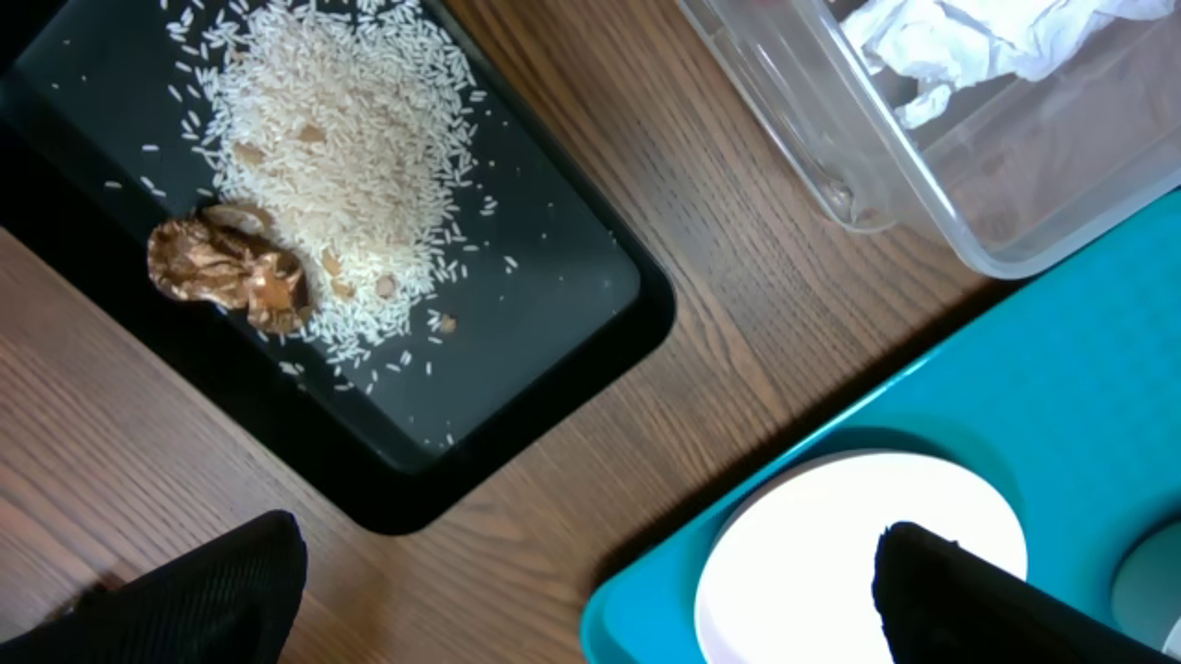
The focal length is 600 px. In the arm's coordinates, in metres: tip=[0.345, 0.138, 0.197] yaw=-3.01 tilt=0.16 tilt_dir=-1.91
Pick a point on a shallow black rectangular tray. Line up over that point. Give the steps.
Shallow black rectangular tray: at (552, 316)
Spot straight below the gripper: (562, 274)
Error right in the image ≈ -0.005 m
Error up in the image ≈ -0.021 m
Image right, in the arm's axes = (cos(yaw), sin(yaw)) = (cos(-3.01), sin(-3.01)) = (-0.991, -0.131)
Image up, in the arm's axes = (-sin(yaw), cos(yaw)) = (0.131, -0.991)
Move = error right × image right + error up × image up = -0.005 × (-0.991, -0.131) + (-0.021) × (0.131, -0.991) = (0.002, 0.021) m
Target = tip + move = (0.345, 0.138) + (0.002, 0.021) = (0.347, 0.159) m
Length of the move = √(0.002² + 0.021²) = 0.021 m
Lined up to begin with (within 0.02 m)? 0.021 ≥ 0.02, so no
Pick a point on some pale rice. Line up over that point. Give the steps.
Pale rice: at (342, 150)
Spot straight below the gripper: (562, 274)
Error right in the image ≈ -0.095 m
Error up in the image ≈ 0.057 m
Image right, in the arm's axes = (cos(yaw), sin(yaw)) = (cos(-3.01), sin(-3.01)) = (-0.991, -0.131)
Image up, in the arm's axes = (-sin(yaw), cos(yaw)) = (0.131, -0.991)
Move = error right × image right + error up × image up = -0.095 × (-0.991, -0.131) + 0.057 × (0.131, -0.991) = (0.102, -0.044) m
Target = tip + move = (0.345, 0.138) + (0.102, -0.044) = (0.447, 0.094) m
Length of the move = √(0.102² + (-0.044)²) = 0.111 m
Lined up to begin with (within 0.02 m)? 0.111 ≥ 0.02, so no
